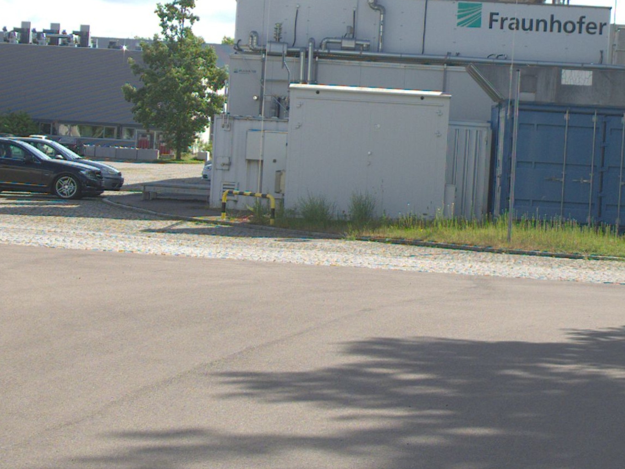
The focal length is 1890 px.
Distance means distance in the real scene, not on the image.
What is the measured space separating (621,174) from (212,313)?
22.8 meters

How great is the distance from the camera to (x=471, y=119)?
39229 mm

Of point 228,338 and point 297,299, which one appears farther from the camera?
point 297,299

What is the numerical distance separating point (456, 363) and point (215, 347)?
5.40 feet

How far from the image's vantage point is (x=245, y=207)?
40.0 m

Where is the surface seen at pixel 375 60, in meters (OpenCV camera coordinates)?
(1.43, -3.92, 42.81)

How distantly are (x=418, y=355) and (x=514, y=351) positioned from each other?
952mm

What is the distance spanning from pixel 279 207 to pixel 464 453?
26943mm

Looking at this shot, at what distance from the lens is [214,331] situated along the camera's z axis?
13.8 m

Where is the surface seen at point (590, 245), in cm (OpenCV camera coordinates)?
(470, 18, 3194)

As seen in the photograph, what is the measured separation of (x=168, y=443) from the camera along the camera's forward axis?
9176 mm

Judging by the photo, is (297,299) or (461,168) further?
(461,168)

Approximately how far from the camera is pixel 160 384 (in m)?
11.0

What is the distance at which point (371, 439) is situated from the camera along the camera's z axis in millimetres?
9643

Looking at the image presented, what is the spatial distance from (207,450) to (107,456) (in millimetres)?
525

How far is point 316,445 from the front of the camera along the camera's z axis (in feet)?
30.8

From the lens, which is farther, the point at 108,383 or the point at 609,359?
the point at 609,359

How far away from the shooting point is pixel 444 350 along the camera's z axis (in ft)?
44.2

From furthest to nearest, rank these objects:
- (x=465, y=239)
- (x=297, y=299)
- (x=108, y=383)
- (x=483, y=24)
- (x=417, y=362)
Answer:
(x=483, y=24)
(x=465, y=239)
(x=297, y=299)
(x=417, y=362)
(x=108, y=383)

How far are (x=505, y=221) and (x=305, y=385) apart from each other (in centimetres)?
2271

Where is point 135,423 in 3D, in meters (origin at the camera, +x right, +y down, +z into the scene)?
(-0.90, 0.96, 9.61)

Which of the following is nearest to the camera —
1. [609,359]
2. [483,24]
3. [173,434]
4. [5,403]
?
[173,434]

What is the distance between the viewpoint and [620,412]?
11170 millimetres
